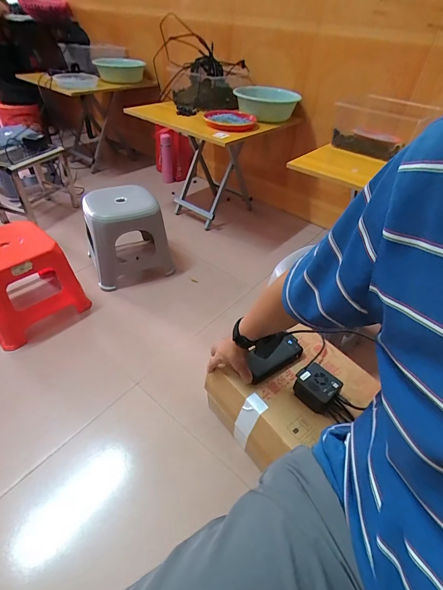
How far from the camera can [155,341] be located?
1.033 m

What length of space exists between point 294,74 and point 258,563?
4.866 feet

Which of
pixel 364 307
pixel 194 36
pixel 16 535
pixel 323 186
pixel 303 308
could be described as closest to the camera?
pixel 364 307

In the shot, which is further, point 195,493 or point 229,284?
point 229,284

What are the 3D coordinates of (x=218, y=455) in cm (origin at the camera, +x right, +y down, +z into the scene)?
(-0.8, 40.6, 79.6)

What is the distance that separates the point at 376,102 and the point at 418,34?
7.86 inches

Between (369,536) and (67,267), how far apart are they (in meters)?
0.988

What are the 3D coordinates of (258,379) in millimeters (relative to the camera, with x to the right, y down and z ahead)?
(82, 188, 696)

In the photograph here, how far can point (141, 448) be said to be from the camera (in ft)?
2.588

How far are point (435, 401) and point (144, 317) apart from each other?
96.0 centimetres

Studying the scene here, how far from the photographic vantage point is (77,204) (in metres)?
1.553

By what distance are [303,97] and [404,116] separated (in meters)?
0.444

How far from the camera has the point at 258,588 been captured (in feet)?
0.947

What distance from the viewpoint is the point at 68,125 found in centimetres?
179.3

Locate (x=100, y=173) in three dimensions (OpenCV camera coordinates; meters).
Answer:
(-0.662, -0.664, 1.705)

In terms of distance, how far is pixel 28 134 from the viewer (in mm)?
1265

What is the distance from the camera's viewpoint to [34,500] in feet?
2.359

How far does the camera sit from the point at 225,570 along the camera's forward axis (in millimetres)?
295

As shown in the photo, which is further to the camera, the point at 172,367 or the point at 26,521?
the point at 172,367

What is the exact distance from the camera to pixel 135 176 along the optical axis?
5.841ft

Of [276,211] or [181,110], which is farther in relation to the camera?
[276,211]

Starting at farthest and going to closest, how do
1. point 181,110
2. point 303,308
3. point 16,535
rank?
point 181,110 → point 16,535 → point 303,308

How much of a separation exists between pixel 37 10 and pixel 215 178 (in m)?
1.072
